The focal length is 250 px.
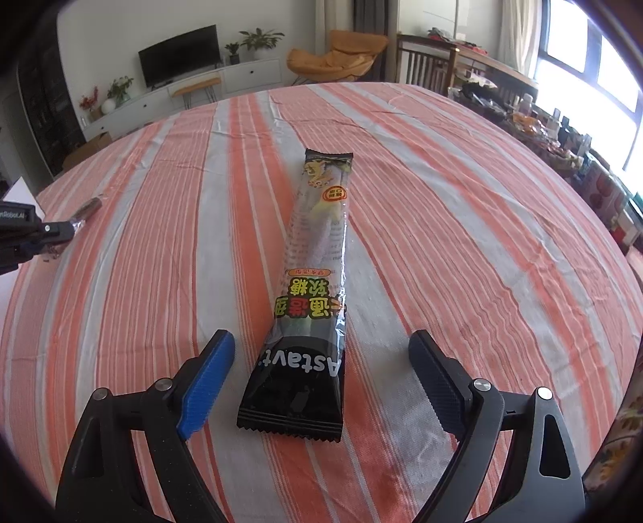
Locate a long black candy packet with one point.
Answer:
(317,257)

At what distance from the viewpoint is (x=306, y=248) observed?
13.9cm

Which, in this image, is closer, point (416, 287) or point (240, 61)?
point (416, 287)

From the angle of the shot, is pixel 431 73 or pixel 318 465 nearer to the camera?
pixel 318 465

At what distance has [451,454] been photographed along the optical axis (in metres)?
0.078

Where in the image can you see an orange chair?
(333, 58)

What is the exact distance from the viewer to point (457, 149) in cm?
24.6

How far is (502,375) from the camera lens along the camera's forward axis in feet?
0.323

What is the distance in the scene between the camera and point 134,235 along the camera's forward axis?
17.2 centimetres

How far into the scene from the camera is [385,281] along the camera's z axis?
139mm

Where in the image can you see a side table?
(563,133)

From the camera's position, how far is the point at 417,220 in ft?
0.553

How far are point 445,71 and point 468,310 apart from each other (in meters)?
1.991

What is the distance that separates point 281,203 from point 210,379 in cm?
13.5

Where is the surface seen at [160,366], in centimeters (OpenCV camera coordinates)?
(-8.7, 5.5, 10.9)

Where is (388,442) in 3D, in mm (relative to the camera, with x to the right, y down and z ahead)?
(31, 79, 87)

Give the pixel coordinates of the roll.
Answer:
(86, 209)

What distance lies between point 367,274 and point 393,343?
0.044m

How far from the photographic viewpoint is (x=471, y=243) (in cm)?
15.4

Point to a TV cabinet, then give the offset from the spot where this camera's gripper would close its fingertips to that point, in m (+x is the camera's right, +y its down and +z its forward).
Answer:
[225,81], offset (-0.947, -1.929, 1.751)
